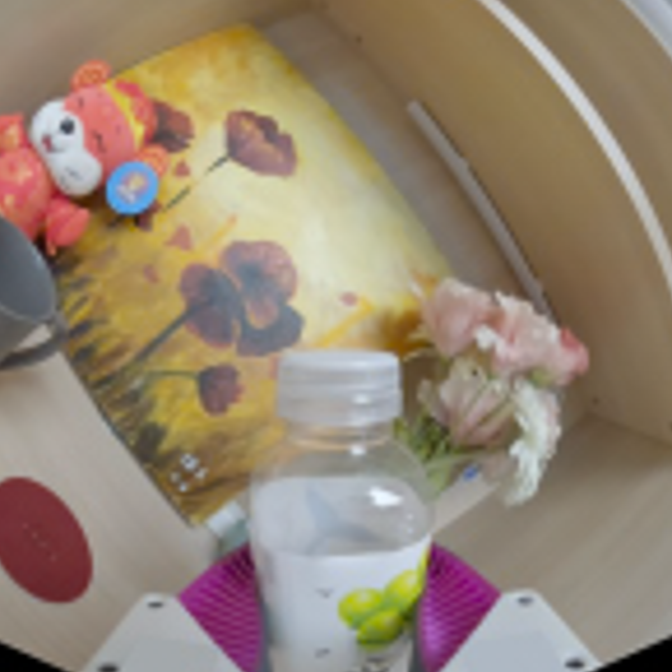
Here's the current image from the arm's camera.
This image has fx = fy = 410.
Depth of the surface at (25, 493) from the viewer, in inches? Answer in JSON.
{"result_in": 7.6}
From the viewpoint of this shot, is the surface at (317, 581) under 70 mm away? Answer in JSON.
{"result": false}
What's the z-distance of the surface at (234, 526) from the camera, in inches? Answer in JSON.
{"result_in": 15.3}
